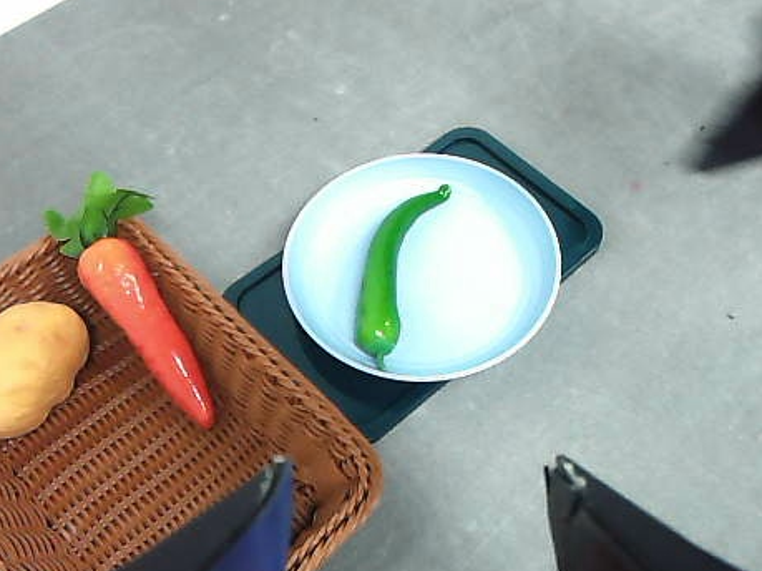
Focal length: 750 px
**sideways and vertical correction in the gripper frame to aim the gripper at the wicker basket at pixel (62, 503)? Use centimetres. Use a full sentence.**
The sideways and vertical offset from the gripper's axis to the wicker basket at pixel (62, 503) is 22.2 centimetres to the left and 19.2 centimetres down.

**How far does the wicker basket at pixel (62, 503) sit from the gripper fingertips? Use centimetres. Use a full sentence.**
Measured from the fingertips, the wicker basket at pixel (62, 503) is 41.0 centimetres away.

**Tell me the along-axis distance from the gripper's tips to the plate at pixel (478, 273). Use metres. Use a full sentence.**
The gripper's remaining advance to be level with the plate at pixel (478, 273) is 0.423 metres.

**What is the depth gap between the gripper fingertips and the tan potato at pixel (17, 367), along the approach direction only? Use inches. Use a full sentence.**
Moving straight along its axis, the tool tip reaches the level of the tan potato at pixel (17, 367) after 12.1 inches.

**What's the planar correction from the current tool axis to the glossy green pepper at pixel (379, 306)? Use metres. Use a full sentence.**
Aligning the claw with the glossy green pepper at pixel (379, 306) in the gripper's frame takes 0.029 metres to the left and 0.091 metres down.

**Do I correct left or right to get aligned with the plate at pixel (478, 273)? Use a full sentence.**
To grasp the plate at pixel (478, 273), the jaws have to slide right.

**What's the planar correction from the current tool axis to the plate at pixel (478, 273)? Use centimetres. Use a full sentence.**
Aligning the claw with the plate at pixel (478, 273) in the end effector's frame takes 4.2 centimetres to the right and 8.3 centimetres down.

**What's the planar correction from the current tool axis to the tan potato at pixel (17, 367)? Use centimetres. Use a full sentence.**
The sideways and vertical offset from the gripper's axis to the tan potato at pixel (17, 367) is 24.6 centimetres to the left and 11.0 centimetres down.

